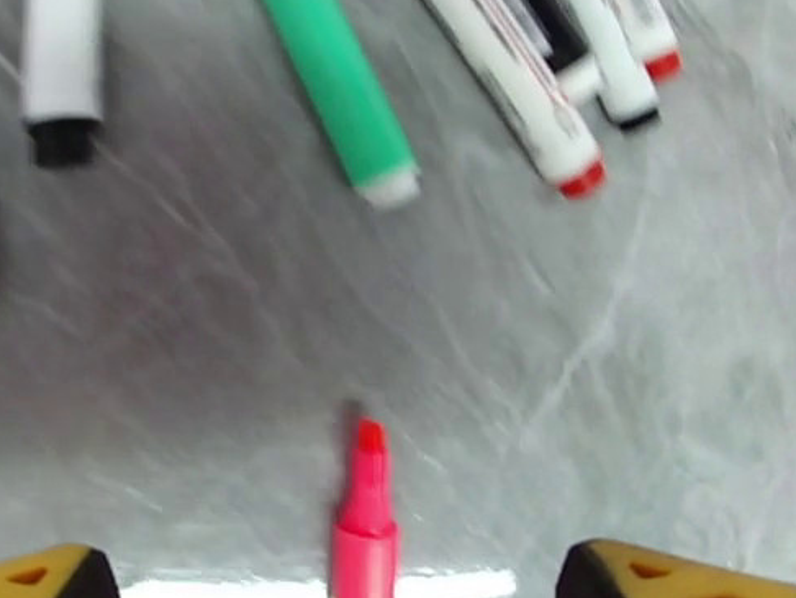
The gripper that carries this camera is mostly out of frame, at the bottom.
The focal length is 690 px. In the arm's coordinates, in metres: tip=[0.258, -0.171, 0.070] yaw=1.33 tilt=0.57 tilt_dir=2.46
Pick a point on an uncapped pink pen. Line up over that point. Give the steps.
Uncapped pink pen: pixel (362, 582)
Where the gripper would land: (276, 461)
Offset right in the picture: about 0.018 m
Offset up in the picture: about -0.028 m
Picture right, in the arm's axes = (cos(yaw), sin(yaw)) = (cos(1.33), sin(1.33)) = (0.238, 0.971)
Picture up, in the arm's axes = (-sin(yaw), cos(yaw)) = (-0.971, 0.238)
Move = offset right * picture right + offset up * picture up = 0.018 * (0.238, 0.971) + (-0.028) * (-0.971, 0.238) = (0.031, 0.011) m
Goal = tip + move = (0.258, -0.171) + (0.031, 0.011) = (0.289, -0.160) m
Distance to move = sqrt(0.031^2 + 0.011^2) = 0.033 m
Lined up before the move (within 0.02 m)? 0.033 >= 0.02, so no
